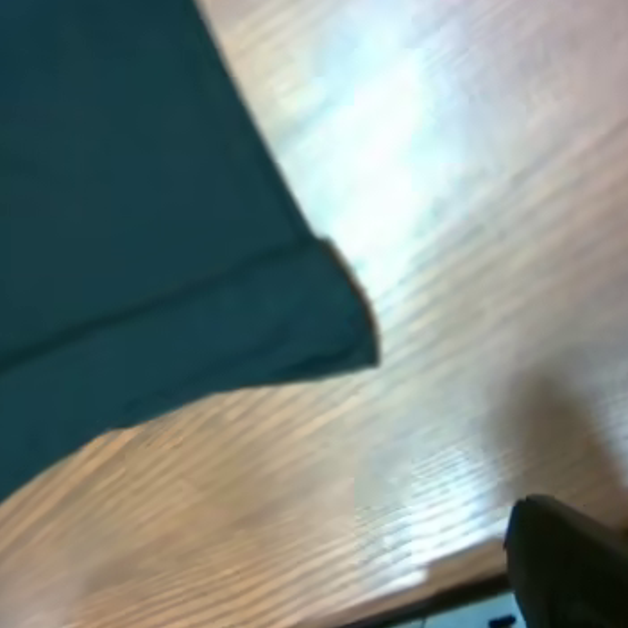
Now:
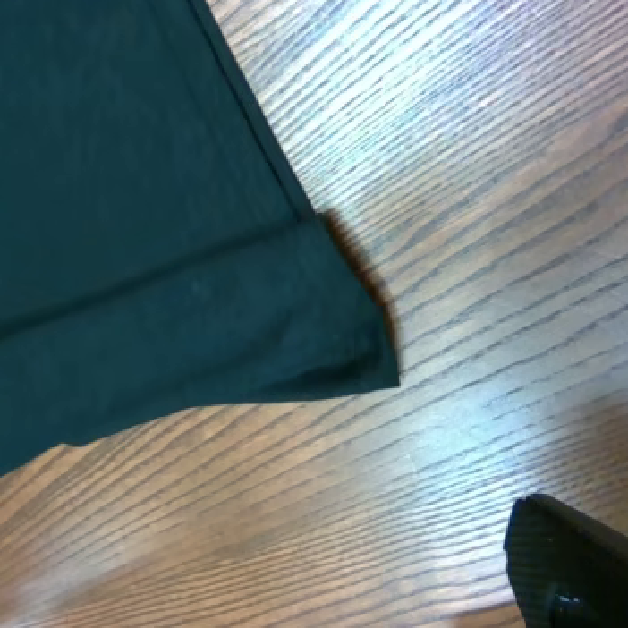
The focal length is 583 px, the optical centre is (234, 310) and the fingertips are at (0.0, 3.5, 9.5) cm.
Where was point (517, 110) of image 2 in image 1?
[455, 169]
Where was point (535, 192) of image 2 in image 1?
[467, 225]
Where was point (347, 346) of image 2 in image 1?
[339, 335]
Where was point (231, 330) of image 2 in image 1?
[253, 327]
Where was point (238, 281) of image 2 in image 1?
[258, 290]
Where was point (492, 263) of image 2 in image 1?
[439, 276]
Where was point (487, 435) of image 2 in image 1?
[443, 407]
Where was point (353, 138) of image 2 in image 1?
[345, 189]
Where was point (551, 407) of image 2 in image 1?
[486, 381]
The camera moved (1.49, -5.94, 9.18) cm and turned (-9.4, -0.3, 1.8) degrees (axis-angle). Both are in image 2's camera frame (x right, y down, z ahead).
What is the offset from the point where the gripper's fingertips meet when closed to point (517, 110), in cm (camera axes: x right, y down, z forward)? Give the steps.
Match in image 1: (455, 169)
Lens distortion: small
Without the rotation = (455, 169) rotated by (9.4, 0.3, -1.8) degrees = (465, 55)
Parallax in y = 55 - 110 = -55 px
Pixels from centre = 55 - 310 = -255 px
Depth = (focal length * move down - pixels from centre * move ahead) / parallax = (583 * (-5.94) - (-255) * 9.18) / (-55) = (-3463.02 - (-2340.9)) / (-55) = -1122.12 / (-55) = 20.4 cm
Right of the camera = (x - centre x) * depth / focal length = (517 - 234) * 20.4 / 583 = 9.9 cm
Down from the camera = (y - centre y) * depth / focal length = (110 - 310) * 20.4 / 583 = -7.0 cm
Offset = (right, down, depth) - fingertips = (9.9, -7.0, 20.4) - (0.0, 3.5, 9.5) = (9.9, -10.5, 10.9) cm
Would the fingertips close on that exact spot? no
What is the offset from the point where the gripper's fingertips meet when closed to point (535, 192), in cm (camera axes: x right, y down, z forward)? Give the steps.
Match in image 1: (467, 225)
Lens distortion: small
Without the rotation = (467, 225) rotated by (9.4, 0.3, -1.8) degrees = (475, 116)
Parallax in y = 116 - 192 = -76 px
Pixels from centre = 116 - 310 = -194 px
Depth = (focal length * move down - pixels from centre * move ahead) / parallax = (583 * (-5.94) - (-194) * 9.18) / (-76) = (-3463.02 - (-1780.92)) / (-76) = -1682.1 / (-76) = 22.1 cm
Right of the camera = (x - centre x) * depth / focal length = (535 - 234) * 22.1 / 583 = 11.4 cm
Down from the camera = (y - centre y) * depth / focal length = (192 - 310) * 22.1 / 583 = -4.5 cm
Offset = (right, down, depth) - fingertips = (11.4, -4.5, 22.1) - (0.0, 3.5, 9.5) = (11.4, -8.0, 12.6) cm
Would the fingertips close on that exact spot? no
